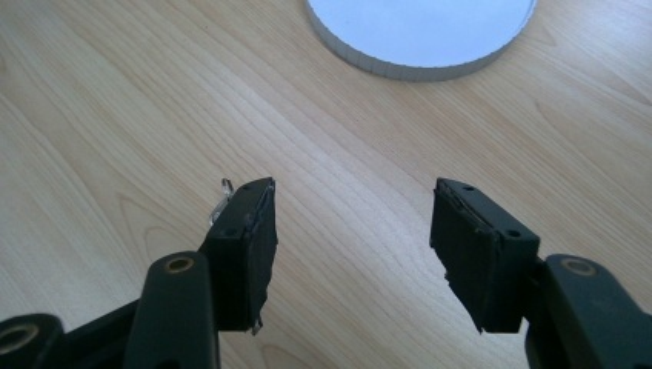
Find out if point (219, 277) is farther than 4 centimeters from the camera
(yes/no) Yes
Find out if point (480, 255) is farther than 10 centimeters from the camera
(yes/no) No
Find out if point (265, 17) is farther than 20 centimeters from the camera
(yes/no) Yes
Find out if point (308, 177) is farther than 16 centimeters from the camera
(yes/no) Yes
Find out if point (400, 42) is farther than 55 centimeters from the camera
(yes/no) No
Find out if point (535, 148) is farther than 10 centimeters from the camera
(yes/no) Yes
